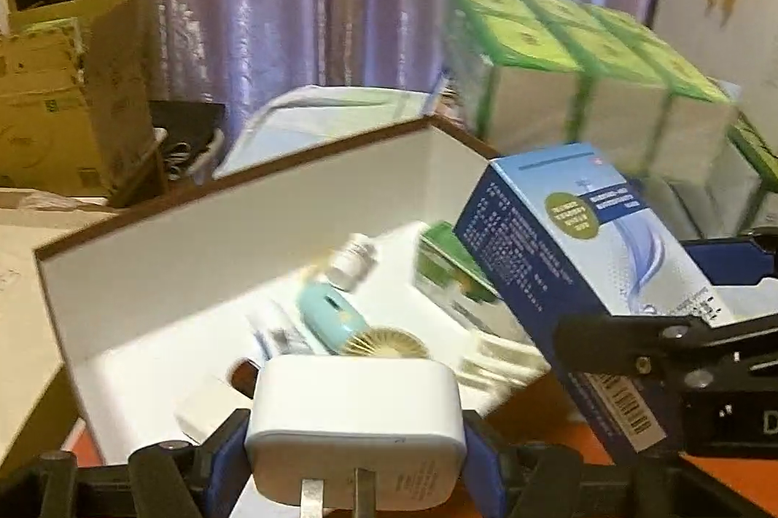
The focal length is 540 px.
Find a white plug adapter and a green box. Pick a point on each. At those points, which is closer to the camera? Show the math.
White plug adapter: at (327, 418), depth ≈ 12.5 cm
Green box: at (517, 83), depth ≈ 39.3 cm
Depths: 12.5 < 39.3
Answer: white plug adapter
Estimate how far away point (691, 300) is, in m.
0.171
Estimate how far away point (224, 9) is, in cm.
147.7
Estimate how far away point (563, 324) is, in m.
0.167
